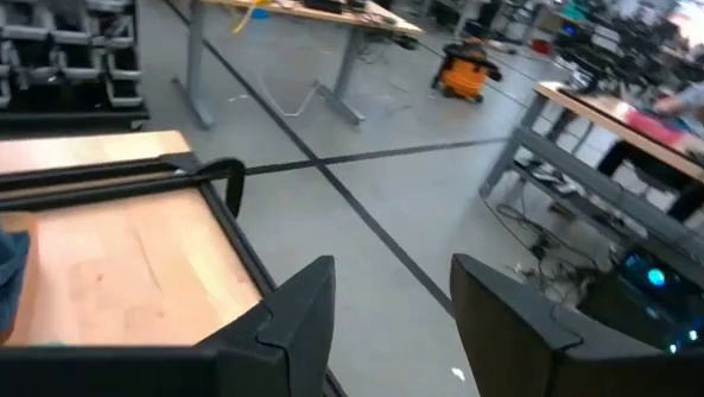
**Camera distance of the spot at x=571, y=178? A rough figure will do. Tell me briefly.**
2.4 metres or so.

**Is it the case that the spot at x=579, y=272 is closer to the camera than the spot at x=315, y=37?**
Yes

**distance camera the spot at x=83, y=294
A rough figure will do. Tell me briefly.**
That's 0.5 metres.

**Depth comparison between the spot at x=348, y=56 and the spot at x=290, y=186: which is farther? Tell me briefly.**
The farther one is the spot at x=348, y=56.

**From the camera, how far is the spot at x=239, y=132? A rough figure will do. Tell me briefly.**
About 2.6 metres from the camera.

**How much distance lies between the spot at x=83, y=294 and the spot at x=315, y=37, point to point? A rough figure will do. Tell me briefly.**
Roughly 4.9 metres.

